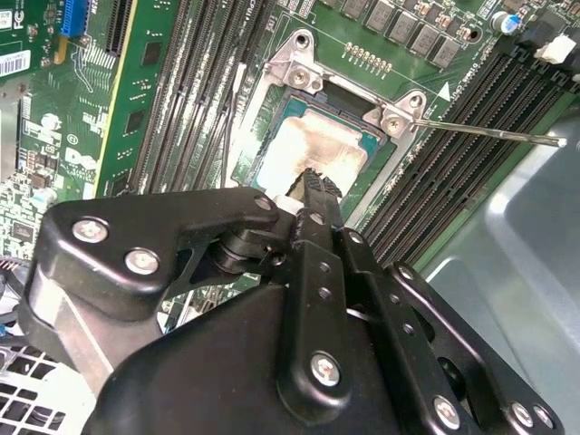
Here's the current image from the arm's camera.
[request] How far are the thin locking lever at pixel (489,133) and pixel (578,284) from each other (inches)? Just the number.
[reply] 2.6
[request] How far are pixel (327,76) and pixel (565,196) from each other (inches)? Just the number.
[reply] 4.4
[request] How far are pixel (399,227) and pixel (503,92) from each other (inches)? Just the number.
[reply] 3.1
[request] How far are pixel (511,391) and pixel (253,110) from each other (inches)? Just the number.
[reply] 5.4
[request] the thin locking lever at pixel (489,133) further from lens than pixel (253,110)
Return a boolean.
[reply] false
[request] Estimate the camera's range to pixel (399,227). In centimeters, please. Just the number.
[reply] 19.3
